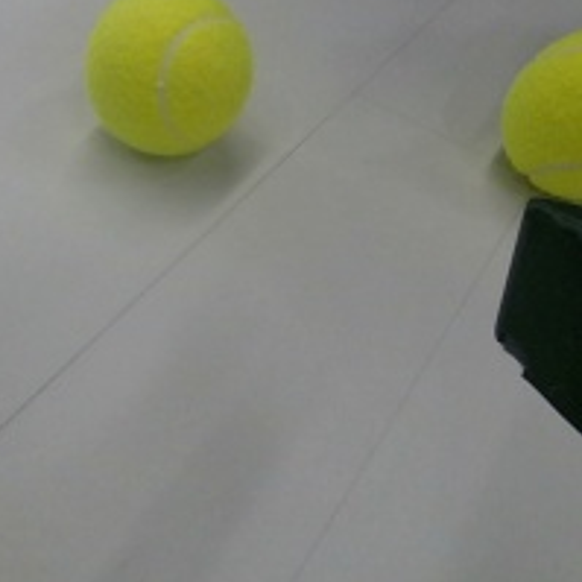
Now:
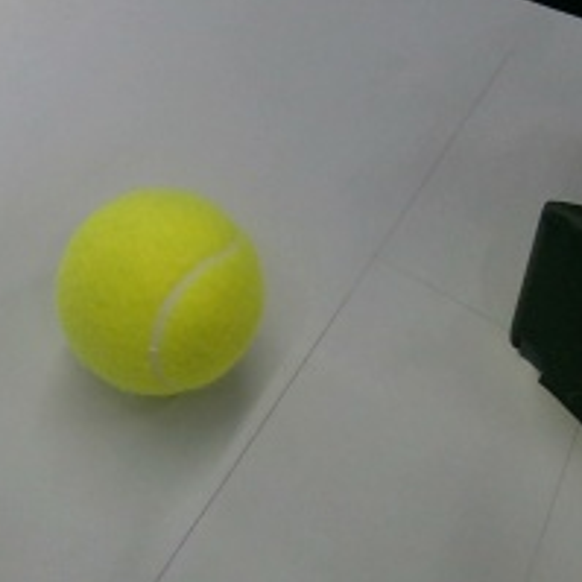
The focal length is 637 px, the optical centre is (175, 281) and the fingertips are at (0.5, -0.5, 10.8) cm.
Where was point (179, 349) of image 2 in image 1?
[181, 85]
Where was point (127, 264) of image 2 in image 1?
[142, 15]
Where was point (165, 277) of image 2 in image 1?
[172, 24]
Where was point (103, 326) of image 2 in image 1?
[120, 65]
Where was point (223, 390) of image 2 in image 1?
[219, 162]
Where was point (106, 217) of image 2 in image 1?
out of view
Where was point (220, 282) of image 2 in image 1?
[216, 36]
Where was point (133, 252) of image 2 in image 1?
[147, 7]
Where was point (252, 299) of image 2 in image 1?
[243, 61]
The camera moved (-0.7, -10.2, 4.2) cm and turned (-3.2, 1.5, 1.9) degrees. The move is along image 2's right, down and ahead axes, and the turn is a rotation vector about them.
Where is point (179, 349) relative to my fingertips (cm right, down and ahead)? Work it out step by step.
In image 1: (181, 85)
Lens distortion: small
Corrected for the turn = (181, 85) rotated by (3.2, -1.5, -1.9) degrees = (157, 45)
Parallax in y = 45 - 349 = -304 px
Pixels from centre = 45 - 281 = -236 px
Depth = (focal length · move down - pixels from centre · move ahead) / parallax = (637 · (-10.2) - (-236) · 4.2) / (-304) = (-6497.4 - (-991.2)) / (-304) = -5506.2 / (-304) = 18.1 cm
Right of the camera = (x - centre x) · depth / focal length = (179 - 175) · 18.1 / 637 = 0.1 cm
Down from the camera = (y - centre y) · depth / focal length = (349 - 281) · 18.1 / 637 = 1.9 cm
Offset = (right, down, depth) - fingertips = (0.1, 1.9, 18.1) - (0.5, -0.5, 10.8) = (-0.4, 2.4, 7.3) cm
If I closed now, would that point be between the fingertips? no
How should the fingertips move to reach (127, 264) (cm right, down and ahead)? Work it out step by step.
In image 1: (142, 15)
Lens distortion: small
Corrected for the turn = (142, 15) rotated by (3.2, -1.5, -1.9) degrees = (115, -27)
Parallax in y = -27 - 264 = -291 px
Pixels from centre = -27 - 281 = -308 px
Depth = (focal length · move down - pixels from centre · move ahead) / parallax = (637 · (-10.2) - (-308) · 4.2) / (-291) = (-6497.4 - (-1293.6)) / (-291) = -5203.8 / (-291) = 17.9 cm
Right of the camera = (x - centre x) · depth / focal length = (127 - 175) · 17.9 / 637 = -1.3 cm
Down from the camera = (y - centre y) · depth / focal length = (264 - 281) · 17.9 / 637 = -0.5 cm
Offset = (right, down, depth) - fingertips = (-1.3, -0.5, 17.9) - (0.5, -0.5, 10.8) = (-1.8, 0.0, 7.1) cm
If I closed now, would that point be between the fingertips? no
